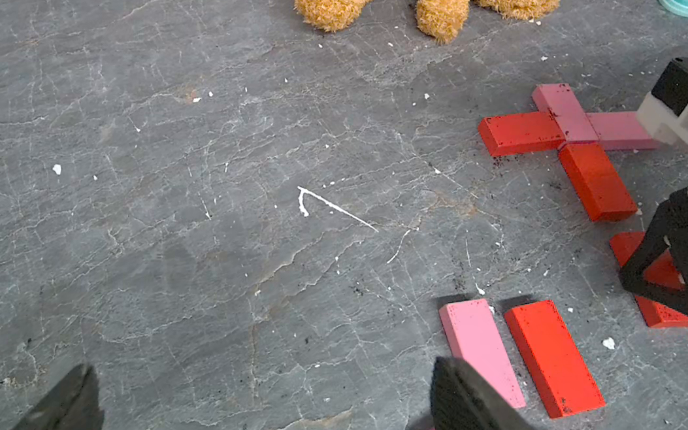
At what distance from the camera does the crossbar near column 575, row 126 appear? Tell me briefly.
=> Roughly 40.4cm.
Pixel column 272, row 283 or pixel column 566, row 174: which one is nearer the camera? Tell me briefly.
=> Should be pixel column 272, row 283.
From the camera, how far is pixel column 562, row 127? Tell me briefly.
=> Somewhere near 40.1cm.
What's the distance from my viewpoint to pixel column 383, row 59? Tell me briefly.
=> It's 42.8cm away.
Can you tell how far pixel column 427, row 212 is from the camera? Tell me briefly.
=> Around 36.2cm.
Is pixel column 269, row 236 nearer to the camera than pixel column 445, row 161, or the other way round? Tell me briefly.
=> Going with pixel column 269, row 236.
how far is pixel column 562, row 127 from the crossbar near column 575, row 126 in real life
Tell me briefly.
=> It comes to 1.2cm.
